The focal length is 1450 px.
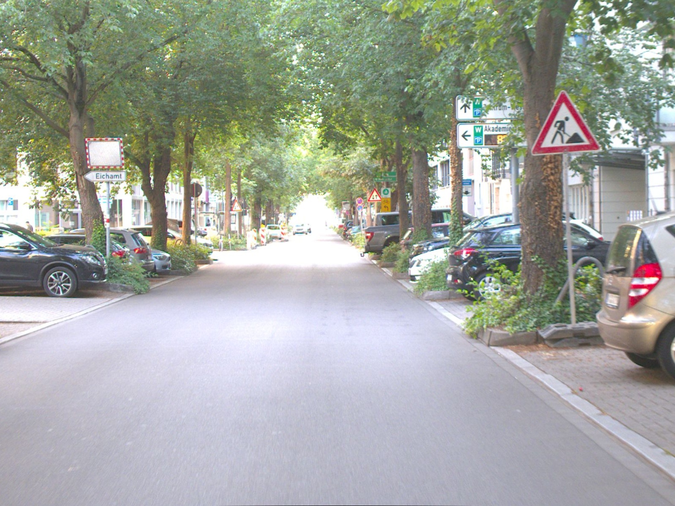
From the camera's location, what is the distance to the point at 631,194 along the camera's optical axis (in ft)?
148

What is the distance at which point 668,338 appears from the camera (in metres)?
13.0

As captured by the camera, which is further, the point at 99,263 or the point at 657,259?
the point at 99,263

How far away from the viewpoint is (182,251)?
49.3 meters

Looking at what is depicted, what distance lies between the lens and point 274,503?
804cm

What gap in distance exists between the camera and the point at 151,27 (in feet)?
110

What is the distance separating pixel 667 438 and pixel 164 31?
94.8 ft

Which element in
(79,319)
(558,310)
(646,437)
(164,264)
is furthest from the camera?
(164,264)

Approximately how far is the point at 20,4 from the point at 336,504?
21.8 m

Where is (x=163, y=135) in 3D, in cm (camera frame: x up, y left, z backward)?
(395, 589, -4896)

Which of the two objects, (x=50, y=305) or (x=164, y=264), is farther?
(x=164, y=264)

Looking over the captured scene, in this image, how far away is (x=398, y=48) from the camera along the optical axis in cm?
3101

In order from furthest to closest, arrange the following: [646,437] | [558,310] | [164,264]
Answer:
1. [164,264]
2. [558,310]
3. [646,437]

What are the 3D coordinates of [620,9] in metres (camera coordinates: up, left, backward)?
(2.99, -3.50, -17.83)

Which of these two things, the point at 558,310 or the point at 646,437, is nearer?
the point at 646,437

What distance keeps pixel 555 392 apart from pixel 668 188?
25470 mm

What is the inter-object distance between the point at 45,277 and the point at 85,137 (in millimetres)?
4247

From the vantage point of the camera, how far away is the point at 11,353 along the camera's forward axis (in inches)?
737

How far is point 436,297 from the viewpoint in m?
29.9

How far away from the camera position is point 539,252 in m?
18.2

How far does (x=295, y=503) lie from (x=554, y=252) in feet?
34.6

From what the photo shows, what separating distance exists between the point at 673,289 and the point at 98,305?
18.4m

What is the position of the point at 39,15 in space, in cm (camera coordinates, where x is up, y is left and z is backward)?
(480, 606, -2939)
